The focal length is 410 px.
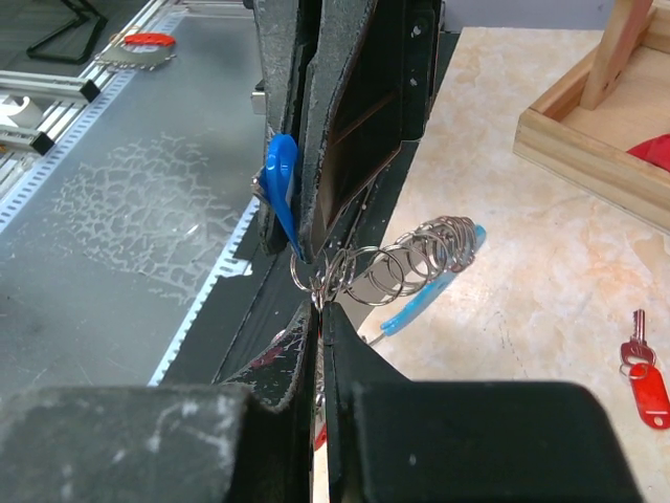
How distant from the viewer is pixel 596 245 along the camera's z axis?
0.382 metres

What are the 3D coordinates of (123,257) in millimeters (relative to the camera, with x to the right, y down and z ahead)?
(-252, 3, 486)

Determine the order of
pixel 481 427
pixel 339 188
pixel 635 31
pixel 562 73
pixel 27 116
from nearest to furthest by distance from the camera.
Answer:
pixel 481 427 < pixel 339 188 < pixel 635 31 < pixel 562 73 < pixel 27 116

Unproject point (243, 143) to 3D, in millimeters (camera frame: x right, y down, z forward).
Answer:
(-122, -149, 546)

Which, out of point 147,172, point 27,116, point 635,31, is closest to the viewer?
point 635,31

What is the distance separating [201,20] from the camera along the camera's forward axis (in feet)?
2.414

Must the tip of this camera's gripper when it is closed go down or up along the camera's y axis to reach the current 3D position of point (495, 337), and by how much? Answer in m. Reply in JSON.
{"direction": "down", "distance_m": 0.053}

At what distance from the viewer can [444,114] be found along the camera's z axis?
50.7 cm

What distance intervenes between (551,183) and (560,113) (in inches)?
3.28

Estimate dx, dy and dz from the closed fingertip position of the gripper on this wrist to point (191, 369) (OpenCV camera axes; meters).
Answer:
(-0.136, 0.091, 0.249)

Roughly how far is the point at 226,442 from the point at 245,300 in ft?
1.324

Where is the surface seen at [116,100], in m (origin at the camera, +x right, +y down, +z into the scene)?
(-0.352, -0.250, 0.657)

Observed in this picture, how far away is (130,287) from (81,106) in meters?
0.397

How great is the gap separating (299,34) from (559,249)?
13.97 inches

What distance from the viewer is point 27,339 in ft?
1.487

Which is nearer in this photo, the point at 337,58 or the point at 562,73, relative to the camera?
the point at 337,58

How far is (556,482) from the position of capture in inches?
1.19

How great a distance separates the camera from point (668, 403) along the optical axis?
308mm

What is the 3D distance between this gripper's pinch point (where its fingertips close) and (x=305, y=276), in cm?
27.9

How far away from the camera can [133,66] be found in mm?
694

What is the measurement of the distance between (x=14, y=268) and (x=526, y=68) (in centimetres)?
69.7

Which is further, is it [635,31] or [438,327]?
[635,31]

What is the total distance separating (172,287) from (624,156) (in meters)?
0.464

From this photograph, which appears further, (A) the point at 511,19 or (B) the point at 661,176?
(A) the point at 511,19

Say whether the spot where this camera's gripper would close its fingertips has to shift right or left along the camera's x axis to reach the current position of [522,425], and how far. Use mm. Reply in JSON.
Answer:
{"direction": "right", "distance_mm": 19}

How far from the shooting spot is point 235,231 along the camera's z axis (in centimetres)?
47.3

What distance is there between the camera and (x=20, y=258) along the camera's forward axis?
51.9 cm
